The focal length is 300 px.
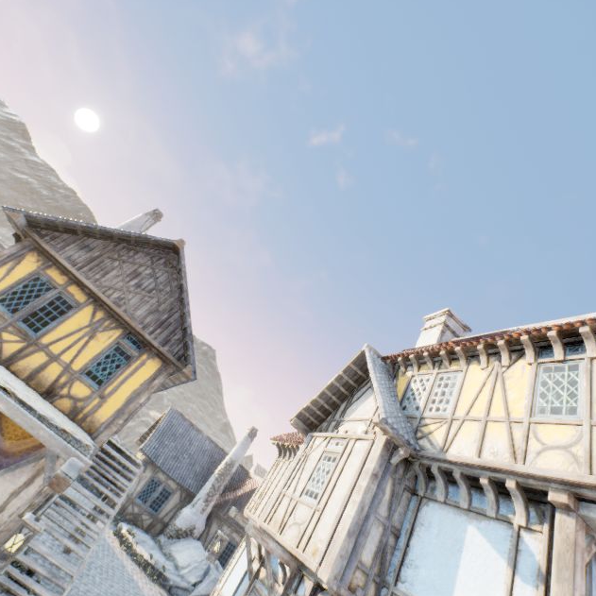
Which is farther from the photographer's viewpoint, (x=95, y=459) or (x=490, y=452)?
(x=95, y=459)

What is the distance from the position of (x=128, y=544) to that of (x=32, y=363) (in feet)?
35.9

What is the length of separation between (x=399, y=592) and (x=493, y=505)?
2395 mm

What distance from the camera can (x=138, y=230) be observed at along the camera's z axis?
51.6 feet

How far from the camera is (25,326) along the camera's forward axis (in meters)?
8.50

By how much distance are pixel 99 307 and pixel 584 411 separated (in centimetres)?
1201

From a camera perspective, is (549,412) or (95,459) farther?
(95,459)

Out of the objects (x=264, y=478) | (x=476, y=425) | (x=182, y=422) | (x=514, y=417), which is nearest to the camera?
(x=514, y=417)

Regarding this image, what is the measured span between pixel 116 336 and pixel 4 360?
8.58ft

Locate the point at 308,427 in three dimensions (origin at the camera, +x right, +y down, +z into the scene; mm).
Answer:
(382, 4674, 10927)

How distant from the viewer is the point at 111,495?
32.5 feet

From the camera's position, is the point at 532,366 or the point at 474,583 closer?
the point at 474,583

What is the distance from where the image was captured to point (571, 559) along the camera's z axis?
4254 mm

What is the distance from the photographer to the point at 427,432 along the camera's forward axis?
717 centimetres

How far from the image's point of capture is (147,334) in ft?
31.8

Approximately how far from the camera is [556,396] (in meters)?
5.64

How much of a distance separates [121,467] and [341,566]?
351 inches

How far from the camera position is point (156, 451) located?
1844cm

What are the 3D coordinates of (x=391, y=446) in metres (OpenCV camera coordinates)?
(2.22, 3.52, 7.19)

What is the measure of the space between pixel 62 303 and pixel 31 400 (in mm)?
3336

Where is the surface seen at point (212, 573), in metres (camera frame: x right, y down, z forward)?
(-4.08, 13.27, 14.59)

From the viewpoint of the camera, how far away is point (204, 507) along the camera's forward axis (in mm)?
17782

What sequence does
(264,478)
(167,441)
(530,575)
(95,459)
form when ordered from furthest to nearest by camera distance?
1. (167,441)
2. (264,478)
3. (95,459)
4. (530,575)
